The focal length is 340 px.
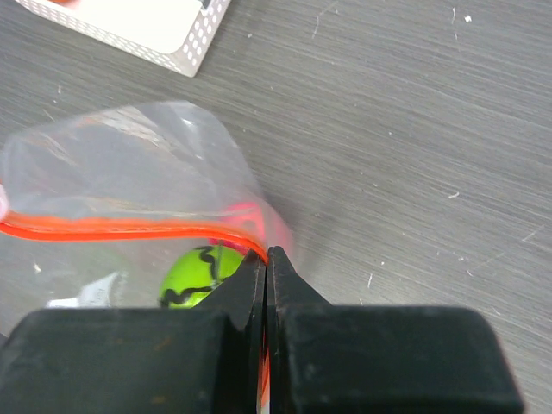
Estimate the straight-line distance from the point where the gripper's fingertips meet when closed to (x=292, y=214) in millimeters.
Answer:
262

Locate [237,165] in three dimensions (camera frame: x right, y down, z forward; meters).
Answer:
(-0.042, -0.057, 0.422)

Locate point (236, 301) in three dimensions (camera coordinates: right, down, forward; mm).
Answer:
(-9, 23, 85)

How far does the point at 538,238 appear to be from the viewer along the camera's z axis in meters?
0.37

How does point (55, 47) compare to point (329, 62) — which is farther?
point (55, 47)

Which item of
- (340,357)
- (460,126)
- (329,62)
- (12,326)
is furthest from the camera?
(12,326)

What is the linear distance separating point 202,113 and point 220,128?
0.03 metres

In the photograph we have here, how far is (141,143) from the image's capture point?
44.1cm

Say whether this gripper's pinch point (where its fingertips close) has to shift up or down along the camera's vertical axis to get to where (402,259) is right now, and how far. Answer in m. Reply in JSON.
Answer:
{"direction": "down", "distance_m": 0.038}

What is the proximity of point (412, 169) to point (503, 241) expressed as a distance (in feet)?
0.42

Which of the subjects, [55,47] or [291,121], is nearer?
[291,121]

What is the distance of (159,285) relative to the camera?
16.76 inches

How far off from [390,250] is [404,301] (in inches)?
2.35

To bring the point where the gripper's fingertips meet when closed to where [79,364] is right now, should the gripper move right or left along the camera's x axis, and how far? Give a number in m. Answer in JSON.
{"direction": "left", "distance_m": 0.016}

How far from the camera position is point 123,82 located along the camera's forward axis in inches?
17.73

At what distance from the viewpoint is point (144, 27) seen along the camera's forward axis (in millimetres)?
446

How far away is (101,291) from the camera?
437 mm

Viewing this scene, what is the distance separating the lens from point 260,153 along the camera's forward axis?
0.42 meters

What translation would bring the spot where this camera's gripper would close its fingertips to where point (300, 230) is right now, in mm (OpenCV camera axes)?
(37, 6, 258)

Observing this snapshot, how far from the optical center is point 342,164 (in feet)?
1.33

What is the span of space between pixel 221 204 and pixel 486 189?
1.014ft

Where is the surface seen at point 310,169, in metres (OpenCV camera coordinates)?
(0.048, -0.050, 0.410)

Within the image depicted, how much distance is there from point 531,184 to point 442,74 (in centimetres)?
16.0

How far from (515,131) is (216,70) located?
0.36m

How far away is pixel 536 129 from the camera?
0.38 metres

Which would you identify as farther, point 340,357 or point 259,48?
point 259,48

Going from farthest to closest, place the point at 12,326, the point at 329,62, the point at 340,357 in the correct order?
the point at 12,326 → the point at 329,62 → the point at 340,357
